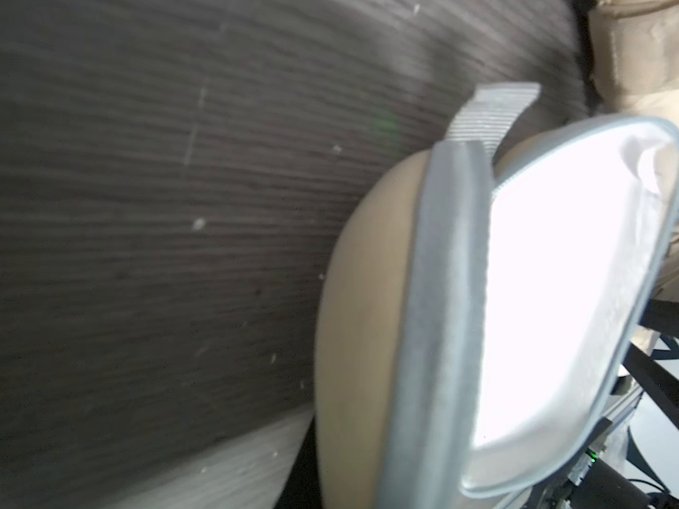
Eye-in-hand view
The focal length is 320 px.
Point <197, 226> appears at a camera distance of 6.7 cm.
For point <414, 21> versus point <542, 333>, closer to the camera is point <414, 21>.
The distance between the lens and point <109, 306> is 6.4 cm.
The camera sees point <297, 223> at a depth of 7.9 cm.
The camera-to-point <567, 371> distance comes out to 12.2 cm.
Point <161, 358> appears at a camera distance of 7.3 cm.
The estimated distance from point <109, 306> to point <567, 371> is 14.9 cm.
